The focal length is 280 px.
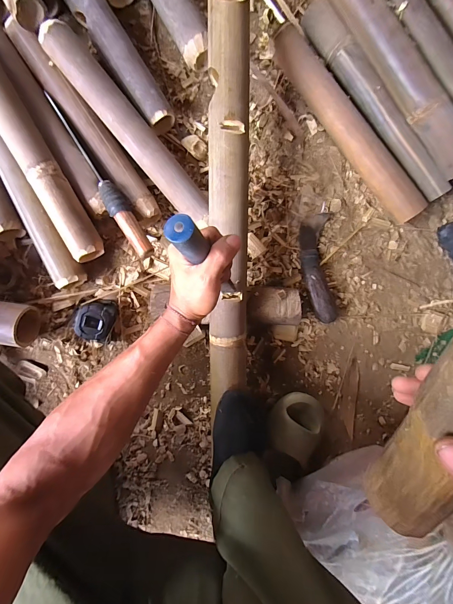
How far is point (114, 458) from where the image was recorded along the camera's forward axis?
0.985 feet

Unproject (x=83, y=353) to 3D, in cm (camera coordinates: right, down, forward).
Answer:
(-26.8, 9.6, 53.4)

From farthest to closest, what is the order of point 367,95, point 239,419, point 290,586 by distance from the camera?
point 367,95 → point 239,419 → point 290,586

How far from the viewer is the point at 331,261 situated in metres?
0.576

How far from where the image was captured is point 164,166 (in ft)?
1.577

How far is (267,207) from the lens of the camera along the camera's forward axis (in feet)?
1.821

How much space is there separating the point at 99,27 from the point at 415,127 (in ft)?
1.839

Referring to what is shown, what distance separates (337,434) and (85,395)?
50.8 cm

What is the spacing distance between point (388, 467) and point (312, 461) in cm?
37.0

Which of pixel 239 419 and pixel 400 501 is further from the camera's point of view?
pixel 239 419

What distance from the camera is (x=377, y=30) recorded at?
46.9cm

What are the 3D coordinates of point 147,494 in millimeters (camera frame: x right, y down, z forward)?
(-155, 380, 560)

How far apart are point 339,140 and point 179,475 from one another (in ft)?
2.367

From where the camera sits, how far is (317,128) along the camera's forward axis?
21.81 inches

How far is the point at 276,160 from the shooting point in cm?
55.9

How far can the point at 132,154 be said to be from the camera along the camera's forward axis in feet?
1.605

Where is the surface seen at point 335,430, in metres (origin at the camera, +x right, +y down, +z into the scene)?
(0.224, 0.263, 0.584)

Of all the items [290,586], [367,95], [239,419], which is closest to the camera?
[290,586]

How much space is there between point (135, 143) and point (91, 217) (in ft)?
0.479

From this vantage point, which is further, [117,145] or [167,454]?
[167,454]

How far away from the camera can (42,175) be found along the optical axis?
0.451 meters

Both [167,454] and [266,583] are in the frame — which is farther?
[167,454]

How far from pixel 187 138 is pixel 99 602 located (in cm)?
66.5
